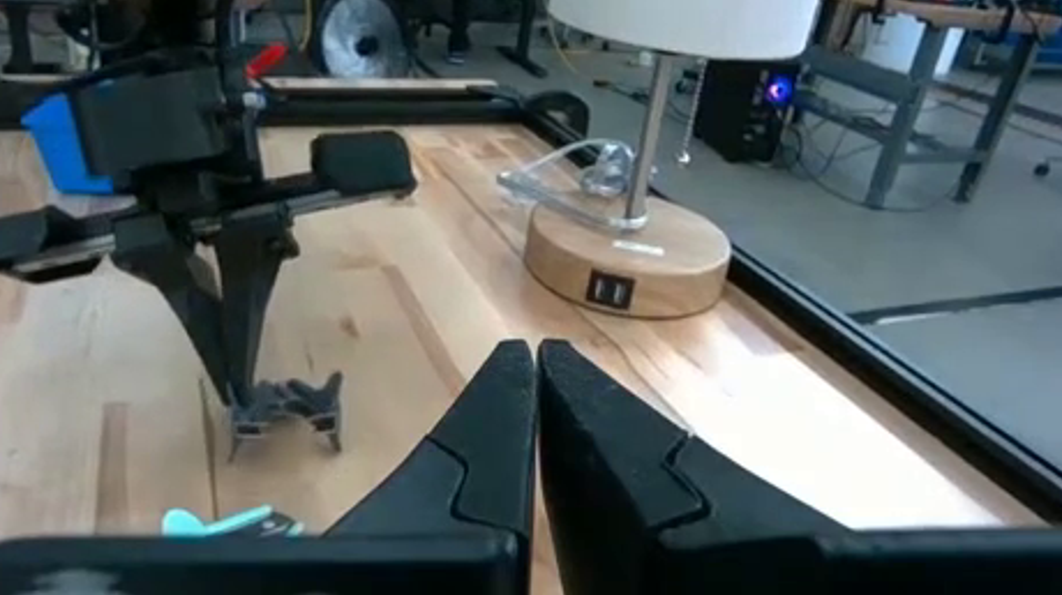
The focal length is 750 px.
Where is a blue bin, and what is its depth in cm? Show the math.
Location: (49, 123)
Edges: (41, 104), (87, 194)
Apparent size = √((87 − 41)² + (194 − 104)²) = 101 px
Real size ≈ 7.4 cm
Distance from the camera = focal length × real size / apparent size = 750 × 7.4 / 101 = 55.0 cm
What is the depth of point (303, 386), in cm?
34.4
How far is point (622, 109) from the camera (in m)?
3.834
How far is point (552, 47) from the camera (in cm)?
472.9
